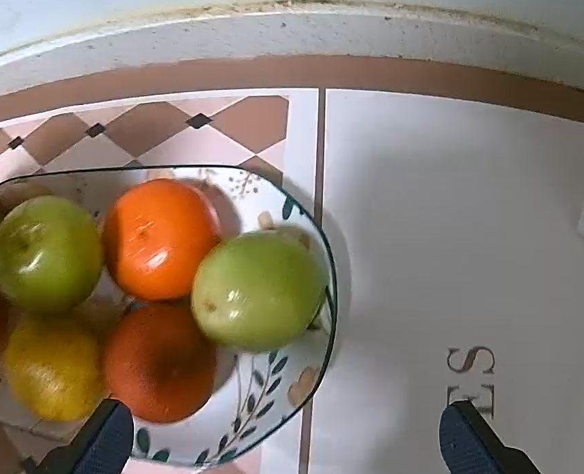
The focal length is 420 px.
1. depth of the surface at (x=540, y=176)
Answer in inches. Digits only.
10
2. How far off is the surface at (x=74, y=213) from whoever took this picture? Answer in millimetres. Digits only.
163
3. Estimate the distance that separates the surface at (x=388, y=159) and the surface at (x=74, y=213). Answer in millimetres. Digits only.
183
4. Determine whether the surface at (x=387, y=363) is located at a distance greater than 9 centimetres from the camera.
Yes.
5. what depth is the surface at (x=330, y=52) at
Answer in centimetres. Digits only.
29
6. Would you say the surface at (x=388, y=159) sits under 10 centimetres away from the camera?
No.
